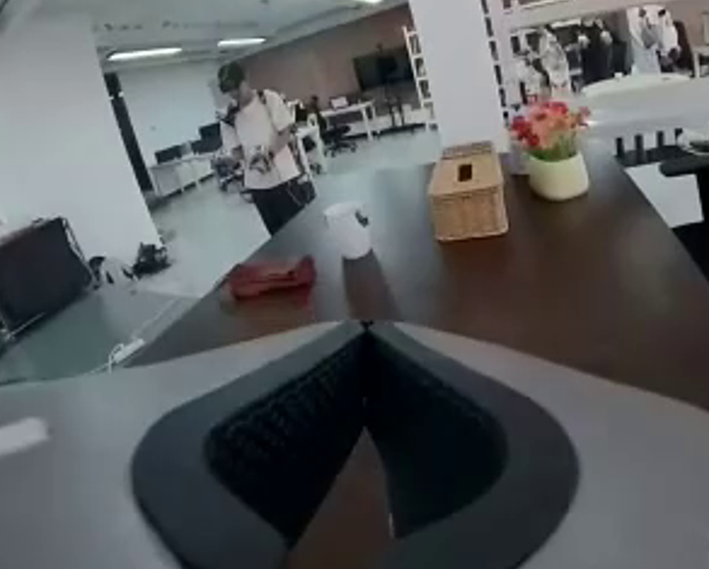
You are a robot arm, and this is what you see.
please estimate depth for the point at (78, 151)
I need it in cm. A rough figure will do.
Somewhere near 288 centimeters.

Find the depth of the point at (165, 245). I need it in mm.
It's 4005 millimeters away.

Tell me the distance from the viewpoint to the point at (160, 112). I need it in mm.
Roughly 4382 millimeters from the viewpoint.

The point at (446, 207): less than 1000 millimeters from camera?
Yes.

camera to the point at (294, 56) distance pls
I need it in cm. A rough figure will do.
Roughly 419 centimeters.

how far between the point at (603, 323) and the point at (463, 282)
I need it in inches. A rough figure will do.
Approximately 8 inches.

